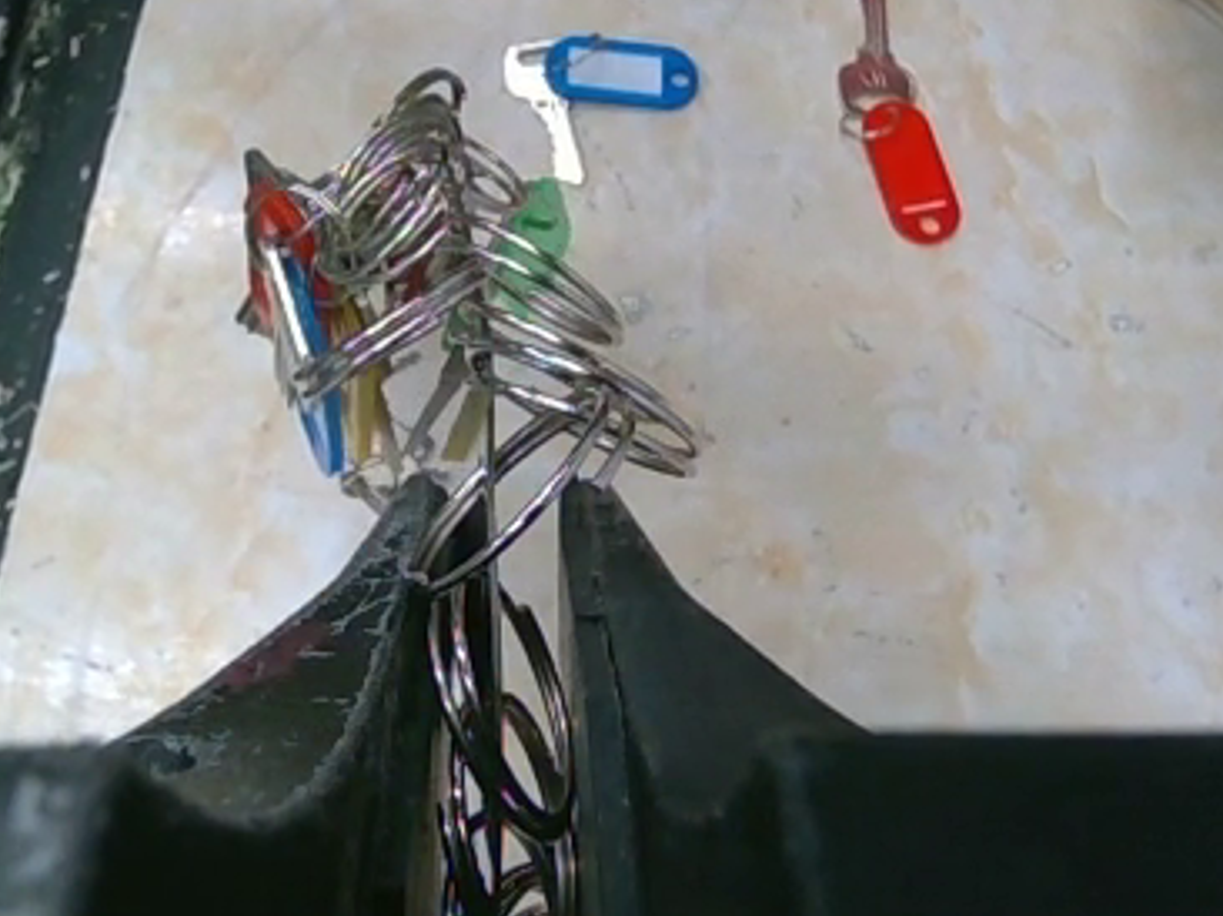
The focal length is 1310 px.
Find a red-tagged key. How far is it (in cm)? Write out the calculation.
Location: (900, 142)
Edges: (883, 100), (936, 241)
Span in pixels = √((936 - 883)² + (241 - 100)²) = 151 px
Physical span ≈ 4.8 cm
Distance from the camera = focal length · physical span / span in pixels = 1310 · 4.8 / 151 = 41.6 cm
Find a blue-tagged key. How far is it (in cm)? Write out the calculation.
Location: (603, 71)
Edges: (545, 65), (695, 77)
Span in pixels = √((695 - 545)² + (77 - 65)²) = 150 px
Physical span ≈ 4.7 cm
Distance from the camera = focal length · physical span / span in pixels = 1310 · 4.7 / 150 = 41.0 cm
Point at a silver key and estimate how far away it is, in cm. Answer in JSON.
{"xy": [529, 58], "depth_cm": 41.5}
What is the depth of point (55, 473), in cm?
35.8
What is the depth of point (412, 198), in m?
0.186
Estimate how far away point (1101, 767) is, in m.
0.034
